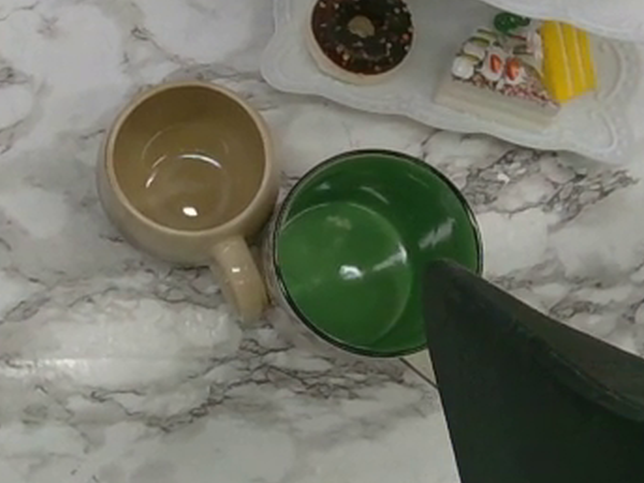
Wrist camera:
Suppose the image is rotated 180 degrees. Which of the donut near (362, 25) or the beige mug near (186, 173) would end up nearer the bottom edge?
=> The donut
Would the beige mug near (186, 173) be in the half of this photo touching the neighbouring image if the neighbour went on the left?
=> Yes
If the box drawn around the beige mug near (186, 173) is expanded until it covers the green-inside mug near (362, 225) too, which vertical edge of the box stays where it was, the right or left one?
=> Left
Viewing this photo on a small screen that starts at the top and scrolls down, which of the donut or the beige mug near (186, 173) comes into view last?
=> The beige mug
